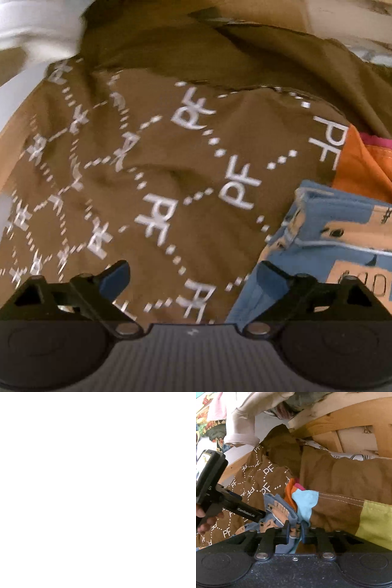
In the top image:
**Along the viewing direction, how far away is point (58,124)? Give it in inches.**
8.8 inches

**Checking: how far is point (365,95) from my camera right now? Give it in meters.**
0.114 meters

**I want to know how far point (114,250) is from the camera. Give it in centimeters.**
17.4 centimeters

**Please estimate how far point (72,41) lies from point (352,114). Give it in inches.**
8.9 inches

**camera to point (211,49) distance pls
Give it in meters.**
0.195 meters

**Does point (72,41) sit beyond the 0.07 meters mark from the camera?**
yep

